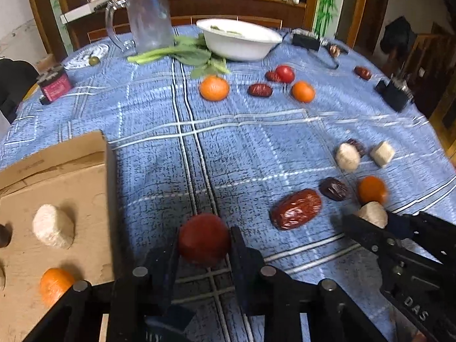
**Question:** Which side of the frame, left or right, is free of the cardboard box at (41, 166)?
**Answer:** right

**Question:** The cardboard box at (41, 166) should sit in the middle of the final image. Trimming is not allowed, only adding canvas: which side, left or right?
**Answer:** left

